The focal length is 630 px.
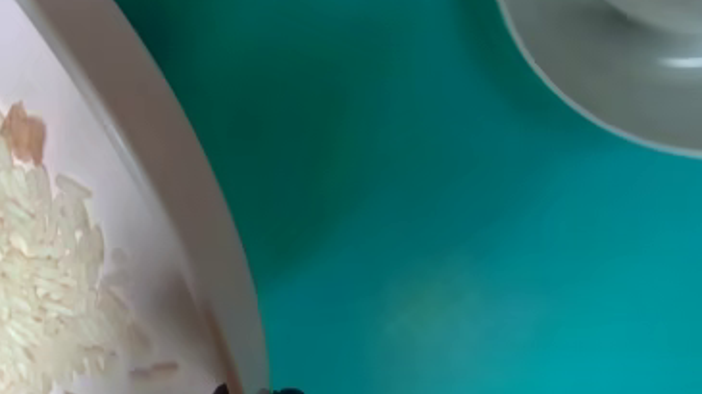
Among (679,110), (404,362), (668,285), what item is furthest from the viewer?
(404,362)

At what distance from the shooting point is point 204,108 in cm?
23.5

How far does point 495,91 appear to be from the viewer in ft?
0.72

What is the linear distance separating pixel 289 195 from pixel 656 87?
126 mm

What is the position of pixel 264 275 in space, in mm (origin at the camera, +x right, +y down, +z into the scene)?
(-36, 33, 256)

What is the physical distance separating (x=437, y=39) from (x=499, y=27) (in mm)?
20

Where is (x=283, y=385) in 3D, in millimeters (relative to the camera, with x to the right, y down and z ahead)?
(-30, 83, 273)

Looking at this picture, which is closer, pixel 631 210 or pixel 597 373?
pixel 631 210

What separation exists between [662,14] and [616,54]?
0.02m

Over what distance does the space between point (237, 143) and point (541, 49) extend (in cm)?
11.5

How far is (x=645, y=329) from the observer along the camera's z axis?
24.4 cm

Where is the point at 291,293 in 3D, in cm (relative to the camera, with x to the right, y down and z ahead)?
(-2.5, 4.0, 25.8)

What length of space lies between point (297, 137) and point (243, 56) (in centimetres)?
3.6

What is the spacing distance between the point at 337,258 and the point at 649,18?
13.4 cm

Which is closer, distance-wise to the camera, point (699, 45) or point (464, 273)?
point (699, 45)

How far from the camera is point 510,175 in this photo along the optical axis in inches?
9.04

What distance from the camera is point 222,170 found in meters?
0.24

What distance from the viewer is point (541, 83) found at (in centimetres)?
21.7

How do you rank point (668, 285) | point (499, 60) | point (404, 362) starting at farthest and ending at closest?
point (404, 362) → point (668, 285) → point (499, 60)

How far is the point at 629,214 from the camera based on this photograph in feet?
0.75

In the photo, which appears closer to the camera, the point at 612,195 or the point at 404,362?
the point at 612,195

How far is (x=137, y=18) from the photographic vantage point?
226 mm

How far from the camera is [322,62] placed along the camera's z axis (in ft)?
0.73
